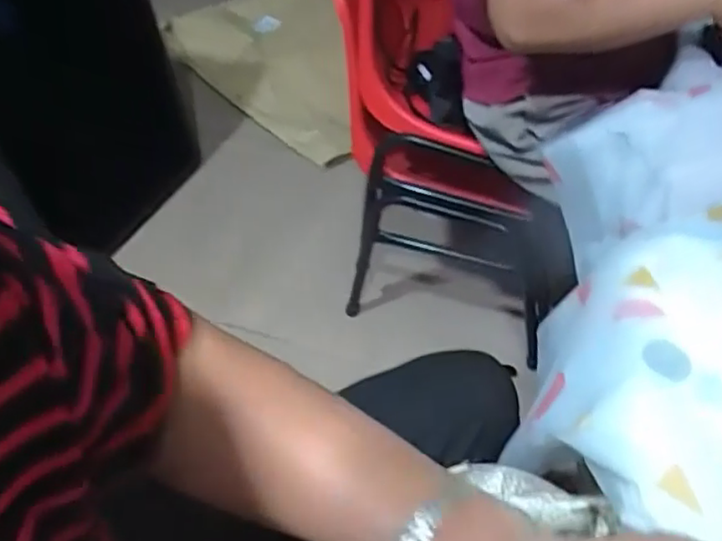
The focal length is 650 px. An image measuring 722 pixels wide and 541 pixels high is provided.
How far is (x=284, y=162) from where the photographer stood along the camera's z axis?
1473mm

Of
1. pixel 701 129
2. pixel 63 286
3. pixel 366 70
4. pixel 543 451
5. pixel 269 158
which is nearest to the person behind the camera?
pixel 63 286

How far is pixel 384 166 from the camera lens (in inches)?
38.36

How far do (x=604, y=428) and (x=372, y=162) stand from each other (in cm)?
66.0

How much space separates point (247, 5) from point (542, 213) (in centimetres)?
115.2

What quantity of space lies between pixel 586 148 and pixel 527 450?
270 mm

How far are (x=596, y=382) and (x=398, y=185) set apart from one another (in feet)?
1.923

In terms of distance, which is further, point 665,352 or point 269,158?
point 269,158

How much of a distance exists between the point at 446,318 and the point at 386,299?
122 mm

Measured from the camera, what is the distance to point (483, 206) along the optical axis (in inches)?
36.86

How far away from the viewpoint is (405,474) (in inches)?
11.61

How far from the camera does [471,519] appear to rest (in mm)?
268

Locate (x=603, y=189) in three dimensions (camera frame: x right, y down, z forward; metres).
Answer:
(0.216, -0.072, 0.556)

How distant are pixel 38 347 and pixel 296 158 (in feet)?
4.132

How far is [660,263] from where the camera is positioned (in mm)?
447

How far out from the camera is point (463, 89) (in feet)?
2.843

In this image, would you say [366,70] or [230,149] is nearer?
[366,70]

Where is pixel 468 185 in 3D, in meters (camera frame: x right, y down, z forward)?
(0.158, -0.123, 0.930)

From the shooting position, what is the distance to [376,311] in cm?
125.0

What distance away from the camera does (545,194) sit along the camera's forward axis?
0.797 meters

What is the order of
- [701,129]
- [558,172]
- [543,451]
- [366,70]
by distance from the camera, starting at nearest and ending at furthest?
[543,451], [701,129], [558,172], [366,70]

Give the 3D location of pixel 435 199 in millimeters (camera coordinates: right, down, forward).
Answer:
(113, -104, 948)
